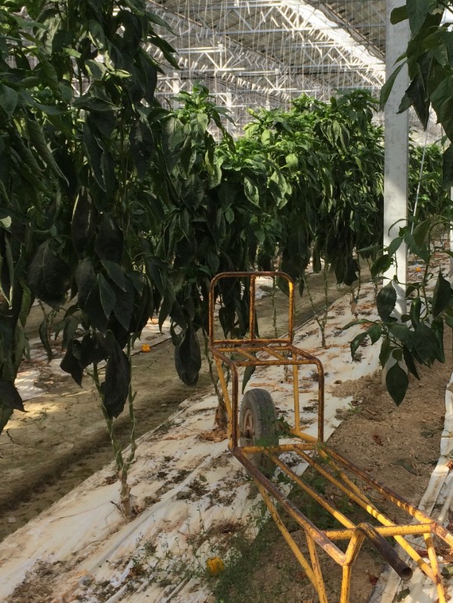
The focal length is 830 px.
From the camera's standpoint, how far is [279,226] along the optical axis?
5.48m

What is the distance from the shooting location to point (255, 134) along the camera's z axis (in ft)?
19.6

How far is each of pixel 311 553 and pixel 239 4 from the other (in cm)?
1537

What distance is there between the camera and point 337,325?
26.2 ft

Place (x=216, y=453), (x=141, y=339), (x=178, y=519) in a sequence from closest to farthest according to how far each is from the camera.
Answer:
(x=178, y=519) < (x=216, y=453) < (x=141, y=339)

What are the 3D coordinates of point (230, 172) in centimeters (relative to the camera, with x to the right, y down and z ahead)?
(2, -66, 421)

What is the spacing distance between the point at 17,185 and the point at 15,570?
5.48ft

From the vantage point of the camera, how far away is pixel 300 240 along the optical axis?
5.94 m

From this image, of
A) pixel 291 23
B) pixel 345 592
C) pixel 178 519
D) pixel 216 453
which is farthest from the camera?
pixel 291 23

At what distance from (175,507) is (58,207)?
1.55 m

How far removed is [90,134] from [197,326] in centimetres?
183

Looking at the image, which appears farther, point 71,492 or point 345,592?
point 71,492

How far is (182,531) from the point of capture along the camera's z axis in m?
3.58

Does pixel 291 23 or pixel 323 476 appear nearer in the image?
pixel 323 476

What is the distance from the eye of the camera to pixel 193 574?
10.5 ft

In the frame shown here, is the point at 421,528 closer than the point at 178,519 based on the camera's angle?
Yes

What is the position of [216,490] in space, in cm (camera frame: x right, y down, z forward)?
(-4, 87, 396)

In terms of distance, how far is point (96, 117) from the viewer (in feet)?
8.79

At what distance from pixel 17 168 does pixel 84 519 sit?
6.44 feet

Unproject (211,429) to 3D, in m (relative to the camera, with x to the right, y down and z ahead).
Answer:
(-0.09, 0.74, 4.93)

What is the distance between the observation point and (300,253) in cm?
599

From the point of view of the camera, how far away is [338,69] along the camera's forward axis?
2393cm

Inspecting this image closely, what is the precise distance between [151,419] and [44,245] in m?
2.94
